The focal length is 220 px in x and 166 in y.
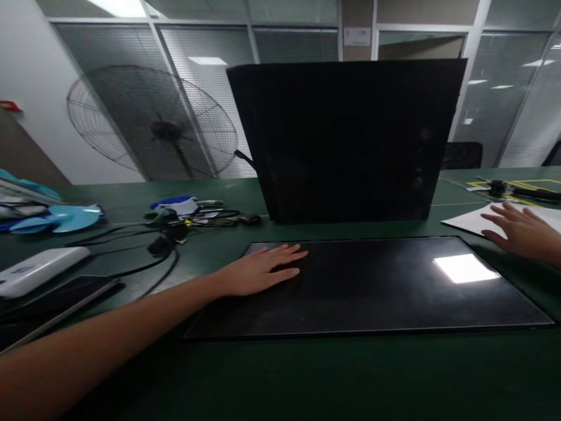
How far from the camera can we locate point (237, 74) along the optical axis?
448 mm

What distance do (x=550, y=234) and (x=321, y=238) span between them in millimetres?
420

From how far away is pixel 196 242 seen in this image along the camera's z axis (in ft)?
1.954

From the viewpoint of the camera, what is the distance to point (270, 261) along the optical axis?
1.238ft

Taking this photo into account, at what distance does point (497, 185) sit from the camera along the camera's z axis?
0.633 metres

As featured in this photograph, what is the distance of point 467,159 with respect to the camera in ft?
5.405

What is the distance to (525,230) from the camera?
0.930 ft

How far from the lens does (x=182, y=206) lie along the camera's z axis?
76.5 cm

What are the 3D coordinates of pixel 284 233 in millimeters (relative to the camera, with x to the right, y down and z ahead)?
(13, 76, 539)

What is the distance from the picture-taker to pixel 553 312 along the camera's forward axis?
18.2 centimetres

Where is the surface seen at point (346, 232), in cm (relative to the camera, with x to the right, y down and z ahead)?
(15.5, 6.8, 49.9)

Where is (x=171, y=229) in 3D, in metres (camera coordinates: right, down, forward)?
(-0.265, 0.070, 0.659)

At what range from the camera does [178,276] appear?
0.463m
